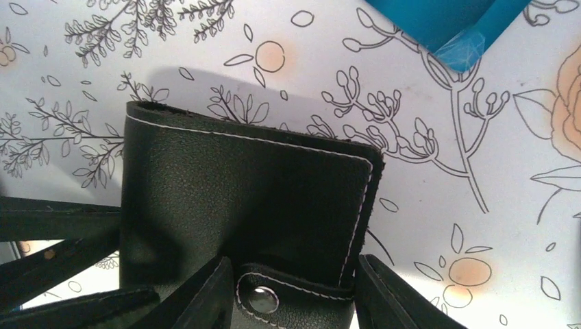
The blue card — left of the gripper or not?
a. No
b. Yes
-> a.
Where is the blue card vertically relative to where my hand is pointing, in the wrist camera image?
a. up 7 centimetres
b. down 7 centimetres
-> a.
